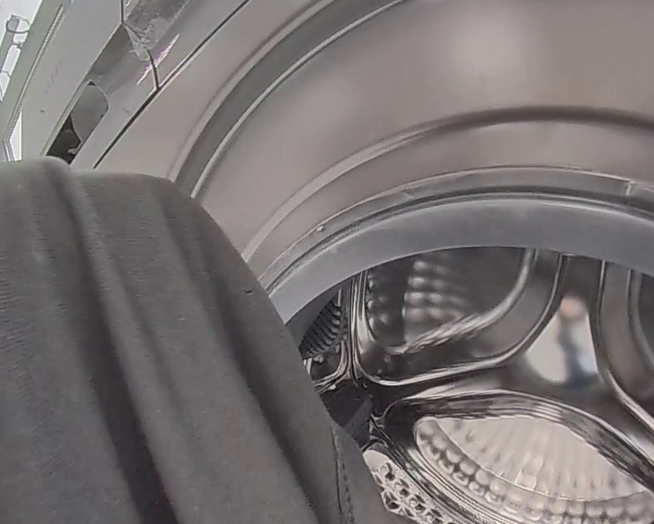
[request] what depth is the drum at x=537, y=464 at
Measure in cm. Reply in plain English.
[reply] Roughly 41.6 cm from the viewpoint.
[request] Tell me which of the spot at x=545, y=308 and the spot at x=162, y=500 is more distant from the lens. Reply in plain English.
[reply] The spot at x=545, y=308, I'd say.
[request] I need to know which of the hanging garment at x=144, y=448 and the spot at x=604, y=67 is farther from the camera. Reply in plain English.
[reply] The spot at x=604, y=67 lies farther out.
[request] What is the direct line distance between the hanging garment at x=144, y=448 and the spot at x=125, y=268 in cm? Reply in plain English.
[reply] That's roughly 3.2 cm.
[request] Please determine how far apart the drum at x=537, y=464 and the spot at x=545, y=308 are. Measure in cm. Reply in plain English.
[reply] Just about 18.3 cm.
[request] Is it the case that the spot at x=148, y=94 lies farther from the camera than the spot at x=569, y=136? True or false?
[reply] True
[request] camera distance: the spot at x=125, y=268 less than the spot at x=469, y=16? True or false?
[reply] True
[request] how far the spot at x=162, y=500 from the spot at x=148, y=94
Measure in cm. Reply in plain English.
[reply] My estimate is 19.4 cm.
